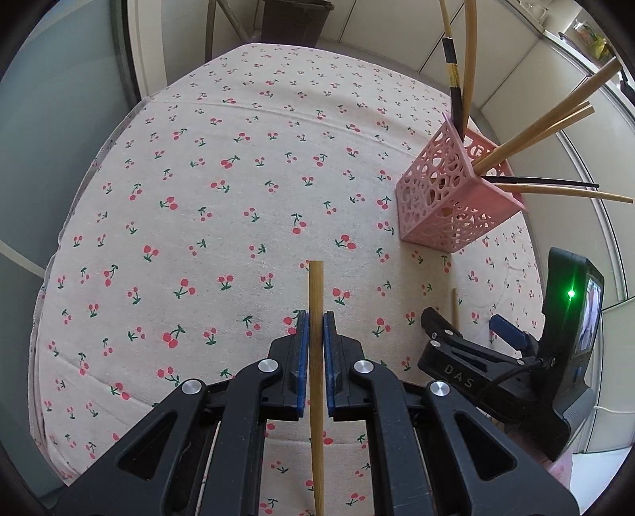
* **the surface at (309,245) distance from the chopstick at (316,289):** 2.9 inches.
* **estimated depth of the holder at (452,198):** 5.9 inches.
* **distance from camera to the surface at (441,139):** 6.4 inches.
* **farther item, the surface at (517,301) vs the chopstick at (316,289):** The surface at (517,301).
